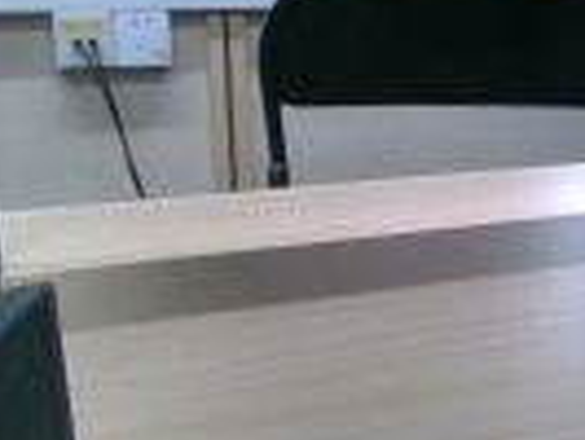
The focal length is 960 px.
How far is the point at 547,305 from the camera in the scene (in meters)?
0.392

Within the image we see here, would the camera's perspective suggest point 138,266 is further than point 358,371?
Yes

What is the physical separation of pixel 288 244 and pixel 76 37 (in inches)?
44.26

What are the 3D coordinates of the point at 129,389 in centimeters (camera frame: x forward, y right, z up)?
(34.6, -5.6, -6.0)

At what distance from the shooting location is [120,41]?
5.118ft

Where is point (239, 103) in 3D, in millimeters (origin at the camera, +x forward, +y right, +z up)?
(1626, -81, 192)

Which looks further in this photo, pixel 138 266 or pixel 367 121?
pixel 367 121

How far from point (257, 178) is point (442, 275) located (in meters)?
1.232

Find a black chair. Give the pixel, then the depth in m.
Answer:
(450, 41), 1.007 m

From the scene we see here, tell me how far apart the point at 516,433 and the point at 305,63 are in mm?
769

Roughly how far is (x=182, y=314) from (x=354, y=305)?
0.073 meters

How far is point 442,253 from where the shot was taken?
47.1 cm

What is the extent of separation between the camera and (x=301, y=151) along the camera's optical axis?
4.933 feet

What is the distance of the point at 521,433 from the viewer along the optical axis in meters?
0.287

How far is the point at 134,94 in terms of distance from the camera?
1.592m

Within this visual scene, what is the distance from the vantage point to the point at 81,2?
1536 mm

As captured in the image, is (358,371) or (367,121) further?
(367,121)

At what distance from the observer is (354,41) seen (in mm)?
1011
